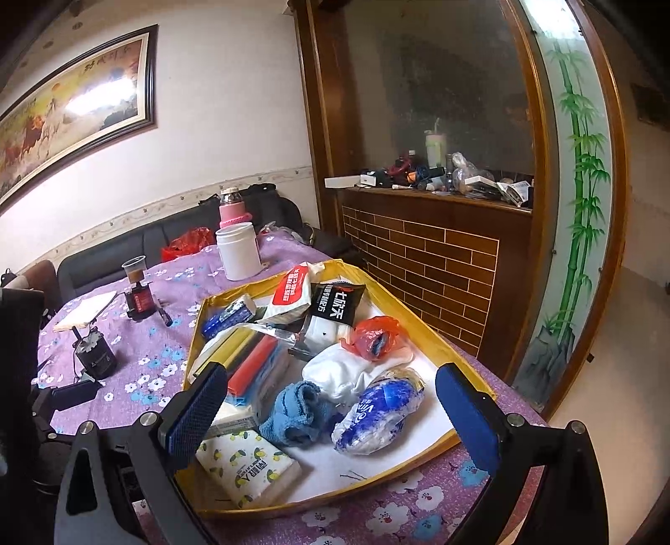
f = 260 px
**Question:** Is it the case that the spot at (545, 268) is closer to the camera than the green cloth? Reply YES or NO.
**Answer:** I don't see the green cloth anywhere in the frame.

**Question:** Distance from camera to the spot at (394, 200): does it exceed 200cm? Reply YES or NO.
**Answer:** NO

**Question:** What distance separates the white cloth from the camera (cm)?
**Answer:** 21.0cm

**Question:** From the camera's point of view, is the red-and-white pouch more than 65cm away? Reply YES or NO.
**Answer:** NO

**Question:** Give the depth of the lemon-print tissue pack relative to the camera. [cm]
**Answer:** 14.0cm

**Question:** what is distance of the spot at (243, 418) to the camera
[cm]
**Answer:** 16.7cm

